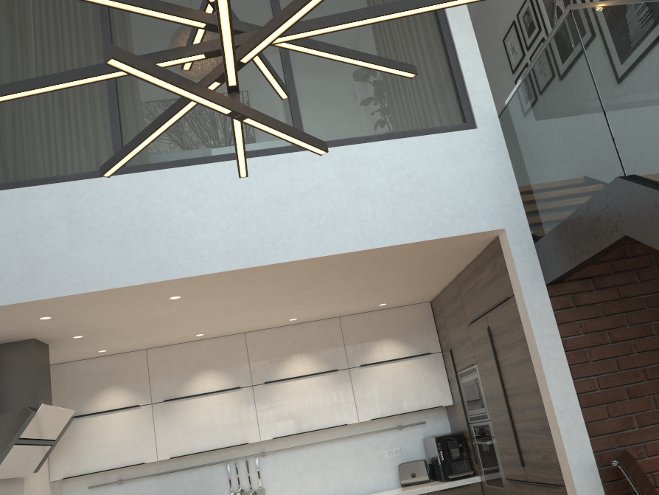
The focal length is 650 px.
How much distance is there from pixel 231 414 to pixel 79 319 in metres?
1.80

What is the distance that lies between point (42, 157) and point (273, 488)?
343cm

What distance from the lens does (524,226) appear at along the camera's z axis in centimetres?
409

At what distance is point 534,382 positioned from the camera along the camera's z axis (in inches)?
157

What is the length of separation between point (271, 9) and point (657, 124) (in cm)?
270

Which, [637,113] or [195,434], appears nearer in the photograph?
[637,113]

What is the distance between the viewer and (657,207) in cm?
279

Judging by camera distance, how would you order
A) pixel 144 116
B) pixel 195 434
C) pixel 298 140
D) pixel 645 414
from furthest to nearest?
pixel 195 434 → pixel 144 116 → pixel 645 414 → pixel 298 140

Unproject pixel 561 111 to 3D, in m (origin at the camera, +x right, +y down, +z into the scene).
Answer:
(1.27, -0.75, 3.57)

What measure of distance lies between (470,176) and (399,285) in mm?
1288

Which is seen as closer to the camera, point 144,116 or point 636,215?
point 636,215

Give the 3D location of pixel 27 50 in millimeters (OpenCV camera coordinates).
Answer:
(-1941, -1267, 4235)

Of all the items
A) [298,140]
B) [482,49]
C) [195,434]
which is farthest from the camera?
[482,49]

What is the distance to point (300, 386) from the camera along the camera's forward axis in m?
5.73

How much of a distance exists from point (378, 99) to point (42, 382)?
3038 mm

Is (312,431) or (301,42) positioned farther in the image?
(312,431)

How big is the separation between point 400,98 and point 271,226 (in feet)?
4.12

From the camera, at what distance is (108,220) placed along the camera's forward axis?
153 inches

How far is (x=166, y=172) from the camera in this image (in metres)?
4.01

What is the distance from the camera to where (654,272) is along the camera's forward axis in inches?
160

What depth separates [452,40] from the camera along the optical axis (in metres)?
4.48

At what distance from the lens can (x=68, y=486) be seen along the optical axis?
5648 millimetres

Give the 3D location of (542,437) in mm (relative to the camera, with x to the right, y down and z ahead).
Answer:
(1304, 1165, 3988)
